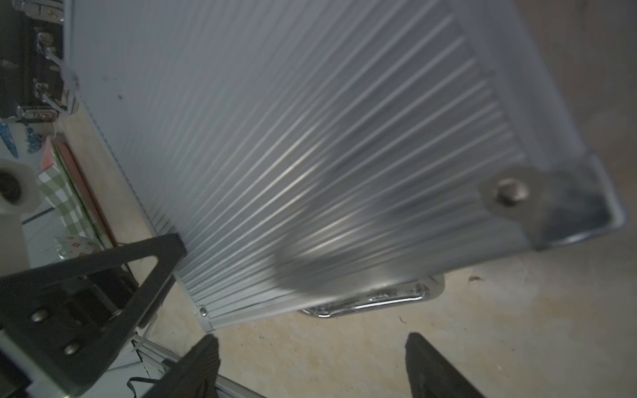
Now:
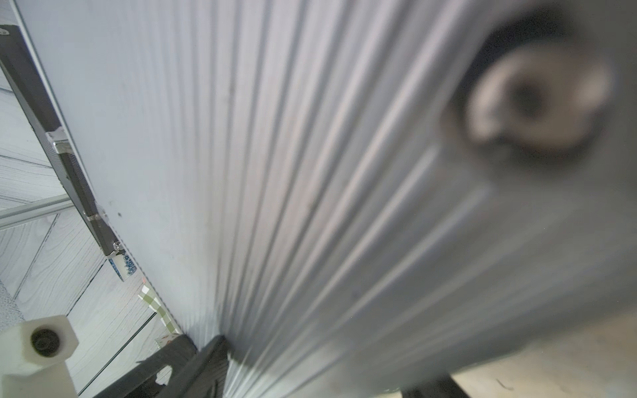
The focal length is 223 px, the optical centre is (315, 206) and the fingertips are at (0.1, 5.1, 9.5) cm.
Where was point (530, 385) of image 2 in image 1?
[418, 320]
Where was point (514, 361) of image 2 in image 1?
[414, 306]
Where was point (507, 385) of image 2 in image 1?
[404, 320]
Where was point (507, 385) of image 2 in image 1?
[404, 320]
